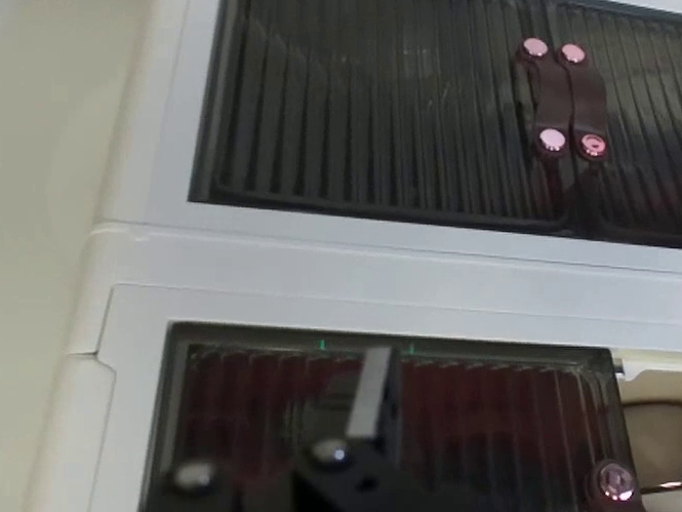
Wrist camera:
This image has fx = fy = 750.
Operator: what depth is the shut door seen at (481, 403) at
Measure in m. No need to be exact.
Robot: 0.33
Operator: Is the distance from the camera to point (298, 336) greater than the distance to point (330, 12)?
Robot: nope
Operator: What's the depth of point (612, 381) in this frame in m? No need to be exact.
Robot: 0.33
